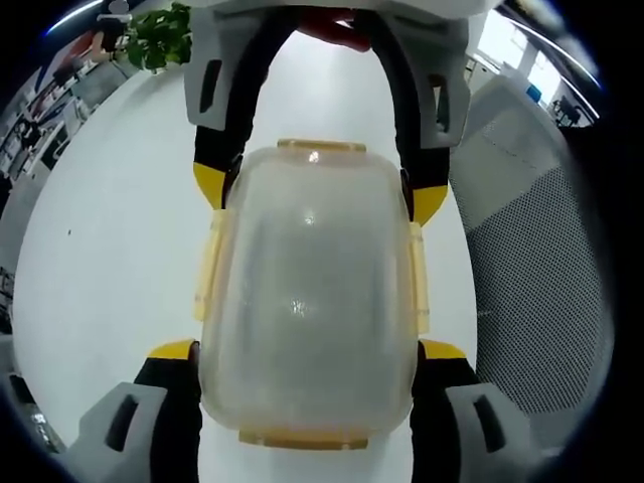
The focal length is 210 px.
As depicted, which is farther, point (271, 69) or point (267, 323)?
point (271, 69)

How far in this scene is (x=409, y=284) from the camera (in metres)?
0.122

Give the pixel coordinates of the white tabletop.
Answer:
(112, 251)

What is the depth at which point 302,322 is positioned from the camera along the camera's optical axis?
4.74 inches

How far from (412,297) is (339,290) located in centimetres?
4.5

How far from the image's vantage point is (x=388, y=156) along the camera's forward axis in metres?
0.232

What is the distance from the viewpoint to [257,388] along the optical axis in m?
0.100

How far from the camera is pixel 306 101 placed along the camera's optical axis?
27.9 centimetres

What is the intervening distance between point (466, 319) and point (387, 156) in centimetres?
20.1

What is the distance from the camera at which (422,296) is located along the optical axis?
11.5 cm

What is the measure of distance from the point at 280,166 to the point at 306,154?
2.3 centimetres

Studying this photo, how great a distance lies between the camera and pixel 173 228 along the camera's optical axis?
0.191 metres

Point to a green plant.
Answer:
[161,35]

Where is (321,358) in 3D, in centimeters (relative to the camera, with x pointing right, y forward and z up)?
(0.3, 11.2, -6.7)

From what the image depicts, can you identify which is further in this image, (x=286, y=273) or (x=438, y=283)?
(x=438, y=283)

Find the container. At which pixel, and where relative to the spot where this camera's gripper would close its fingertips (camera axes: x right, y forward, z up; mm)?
[307, 297], offset (-3, 2, 18)

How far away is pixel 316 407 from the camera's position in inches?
3.72

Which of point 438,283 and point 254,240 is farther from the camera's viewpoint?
point 438,283

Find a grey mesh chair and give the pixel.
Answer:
(533, 262)

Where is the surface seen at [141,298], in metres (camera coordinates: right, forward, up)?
(-0.180, 0.160, -0.057)

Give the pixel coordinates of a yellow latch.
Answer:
(320, 147)
